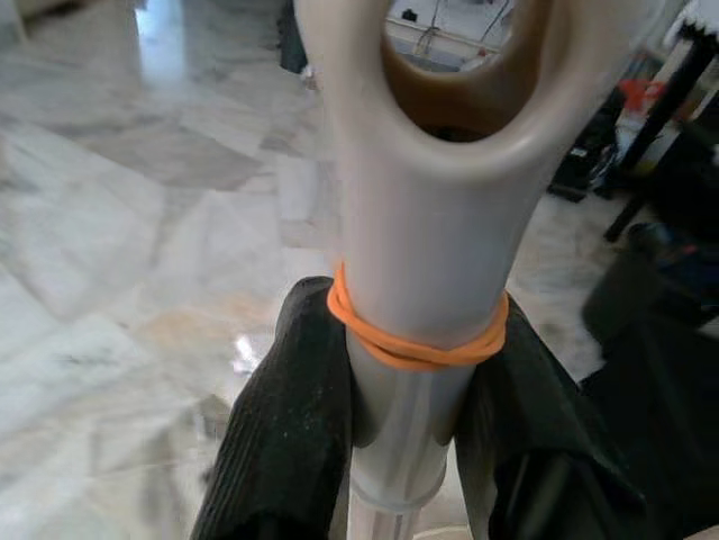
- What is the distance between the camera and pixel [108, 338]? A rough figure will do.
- 0.88 m.
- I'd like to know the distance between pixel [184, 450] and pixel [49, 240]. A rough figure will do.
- 0.60 m.
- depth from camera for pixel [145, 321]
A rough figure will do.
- 0.92 m.
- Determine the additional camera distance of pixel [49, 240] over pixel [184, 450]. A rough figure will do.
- 0.25 m.
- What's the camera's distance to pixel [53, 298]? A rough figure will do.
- 0.91 m.
